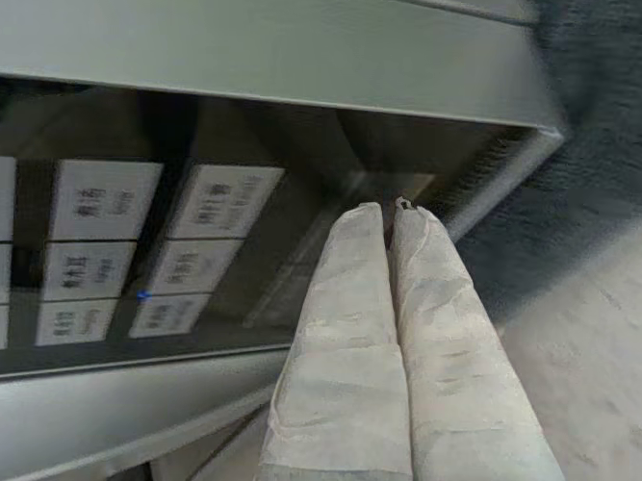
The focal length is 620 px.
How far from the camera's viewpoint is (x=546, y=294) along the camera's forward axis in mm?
155

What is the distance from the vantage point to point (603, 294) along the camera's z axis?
0.460 feet

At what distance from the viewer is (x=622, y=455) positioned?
136 millimetres

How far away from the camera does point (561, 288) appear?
0.15 meters

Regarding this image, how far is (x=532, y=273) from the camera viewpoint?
0.518ft

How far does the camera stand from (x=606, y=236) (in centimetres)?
14.0

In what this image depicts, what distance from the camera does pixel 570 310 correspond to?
148 mm

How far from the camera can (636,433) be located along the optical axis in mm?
133

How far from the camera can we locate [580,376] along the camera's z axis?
5.70 inches
